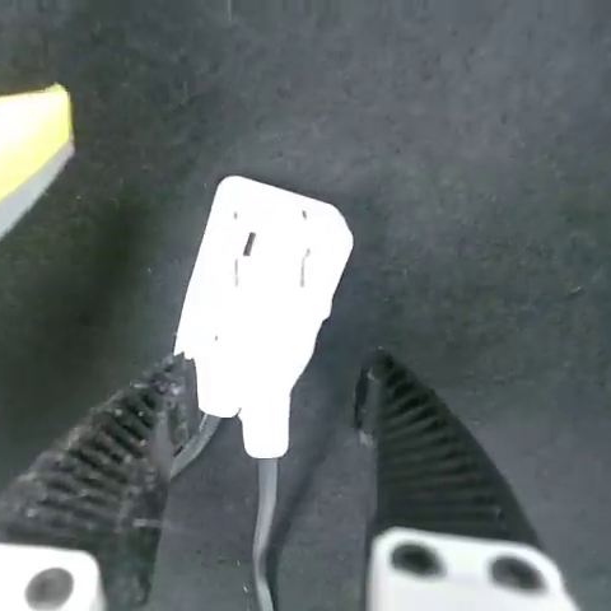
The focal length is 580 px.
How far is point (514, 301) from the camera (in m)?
0.142
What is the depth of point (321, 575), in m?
0.185
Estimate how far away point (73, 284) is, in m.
0.145
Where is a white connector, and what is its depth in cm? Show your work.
Pixel: (275, 245)
Edge pixels: (221, 417), (292, 194)
Span in the image = √((292 − 221)² + (417 − 194)²) = 234 px
Physical span ≈ 5.5 cm
Depth = focal length × physical span / span in the image = 580 × 5.5 / 234 = 13.6 cm
